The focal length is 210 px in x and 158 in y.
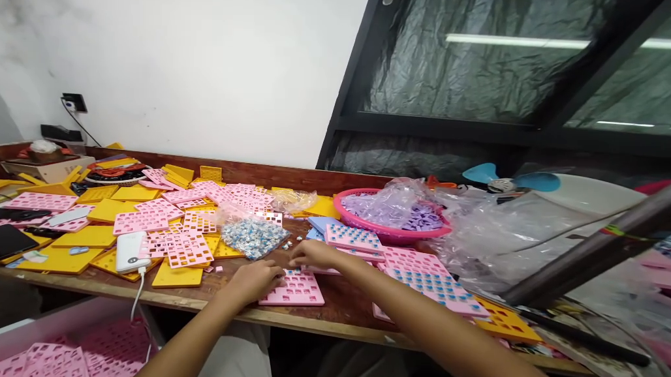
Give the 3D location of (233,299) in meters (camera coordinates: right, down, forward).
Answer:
(-0.164, 0.254, 0.307)

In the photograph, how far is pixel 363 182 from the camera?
3.384 feet

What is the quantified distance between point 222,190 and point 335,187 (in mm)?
501

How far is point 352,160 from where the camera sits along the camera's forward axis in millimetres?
1121

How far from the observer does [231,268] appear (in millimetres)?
452

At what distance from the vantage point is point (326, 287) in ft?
1.643

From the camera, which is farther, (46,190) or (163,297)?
(46,190)

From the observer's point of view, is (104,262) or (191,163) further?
(191,163)

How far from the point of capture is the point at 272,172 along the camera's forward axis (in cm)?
86.8

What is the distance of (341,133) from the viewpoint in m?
1.006

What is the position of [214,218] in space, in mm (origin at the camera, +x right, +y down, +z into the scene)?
(-367, 123, 572)

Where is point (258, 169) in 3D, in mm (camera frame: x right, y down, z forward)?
(-323, -116, 870)

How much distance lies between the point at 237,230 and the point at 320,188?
523mm

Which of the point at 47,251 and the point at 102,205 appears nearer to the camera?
the point at 47,251

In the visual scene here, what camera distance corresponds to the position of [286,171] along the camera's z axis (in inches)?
34.72

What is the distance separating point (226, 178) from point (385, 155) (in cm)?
74.8

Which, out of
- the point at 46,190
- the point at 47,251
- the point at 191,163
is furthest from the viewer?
the point at 191,163

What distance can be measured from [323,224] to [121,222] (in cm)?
62.2

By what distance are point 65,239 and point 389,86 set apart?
4.210 feet

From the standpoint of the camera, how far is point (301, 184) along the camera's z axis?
956 millimetres

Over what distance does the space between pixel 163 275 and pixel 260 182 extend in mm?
646

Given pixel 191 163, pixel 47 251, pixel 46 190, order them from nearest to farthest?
pixel 47 251, pixel 46 190, pixel 191 163

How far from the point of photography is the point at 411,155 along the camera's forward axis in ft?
3.712
